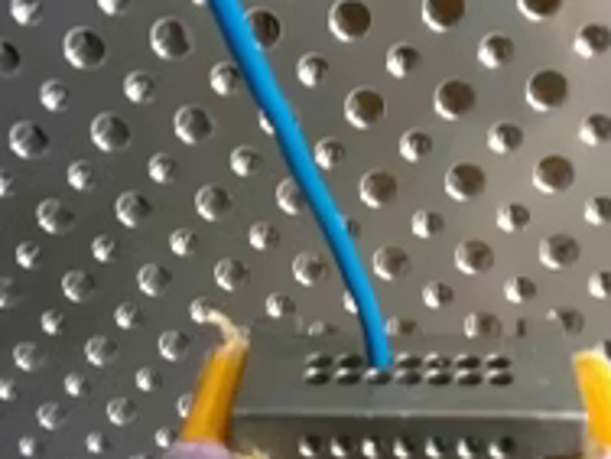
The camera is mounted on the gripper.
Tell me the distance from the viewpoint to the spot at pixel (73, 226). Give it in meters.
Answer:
0.247
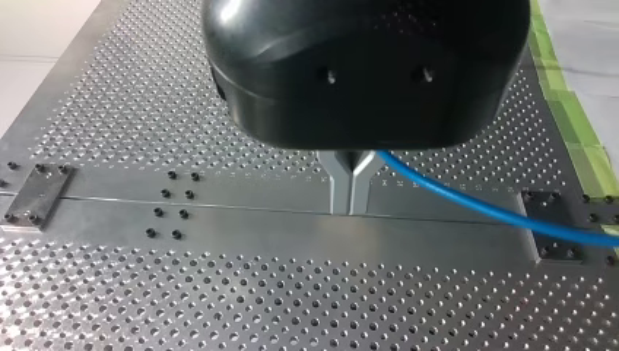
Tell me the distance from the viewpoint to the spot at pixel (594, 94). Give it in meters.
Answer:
0.700
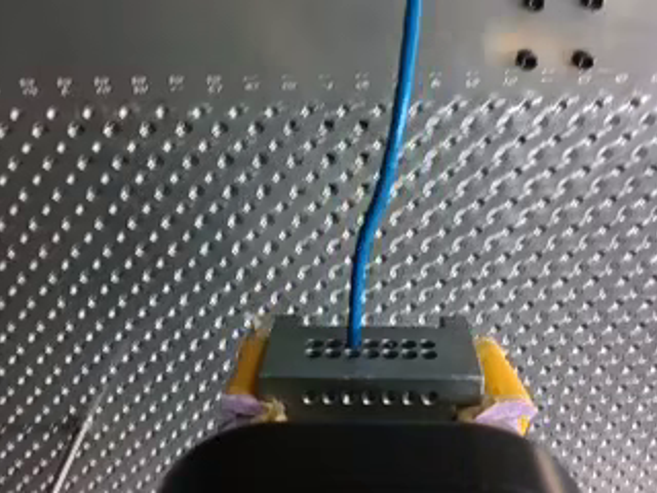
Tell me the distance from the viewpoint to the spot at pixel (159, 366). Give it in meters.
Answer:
0.451
